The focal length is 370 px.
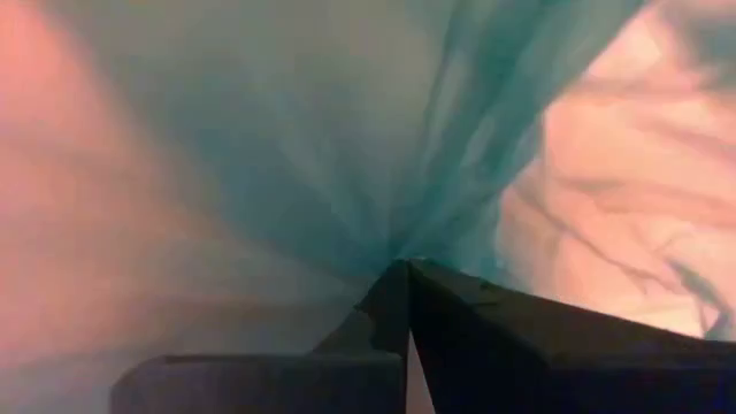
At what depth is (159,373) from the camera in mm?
38

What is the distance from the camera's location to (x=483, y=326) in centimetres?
6.6

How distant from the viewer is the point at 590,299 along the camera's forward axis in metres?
0.177

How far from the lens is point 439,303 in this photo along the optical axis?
77 millimetres

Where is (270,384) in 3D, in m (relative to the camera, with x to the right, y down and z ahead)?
(-0.009, 0.017, 0.036)

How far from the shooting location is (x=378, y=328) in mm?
67

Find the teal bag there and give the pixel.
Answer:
(382, 216)

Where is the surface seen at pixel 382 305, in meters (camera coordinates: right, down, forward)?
(0.003, 0.020, 0.076)

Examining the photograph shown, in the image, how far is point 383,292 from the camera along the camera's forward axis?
0.272 ft

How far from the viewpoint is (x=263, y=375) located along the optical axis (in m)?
0.035

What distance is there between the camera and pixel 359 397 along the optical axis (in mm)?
36
